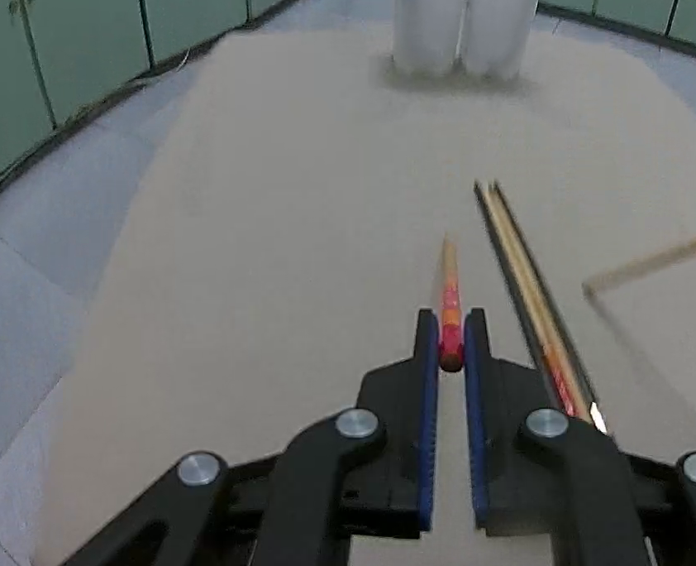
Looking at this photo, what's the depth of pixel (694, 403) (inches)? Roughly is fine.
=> 10 in.
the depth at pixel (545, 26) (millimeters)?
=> 1915 mm.
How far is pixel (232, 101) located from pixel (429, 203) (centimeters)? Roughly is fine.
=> 24 cm.
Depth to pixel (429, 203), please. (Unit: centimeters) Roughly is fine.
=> 37 cm.
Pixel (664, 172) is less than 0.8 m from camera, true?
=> Yes.
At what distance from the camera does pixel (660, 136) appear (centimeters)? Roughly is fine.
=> 43 cm.
